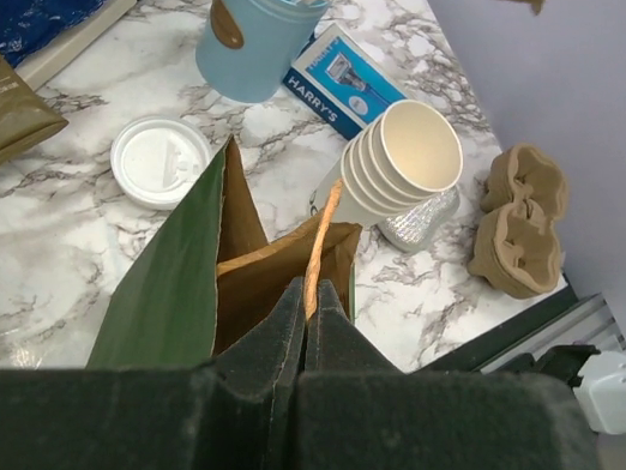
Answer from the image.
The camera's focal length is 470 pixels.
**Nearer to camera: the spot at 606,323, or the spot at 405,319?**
spot at 405,319

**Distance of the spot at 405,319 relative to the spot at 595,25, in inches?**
19.0

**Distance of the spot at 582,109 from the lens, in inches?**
26.1

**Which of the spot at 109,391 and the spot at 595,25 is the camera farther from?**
spot at 595,25

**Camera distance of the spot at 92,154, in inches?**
18.0

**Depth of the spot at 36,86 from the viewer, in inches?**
17.5

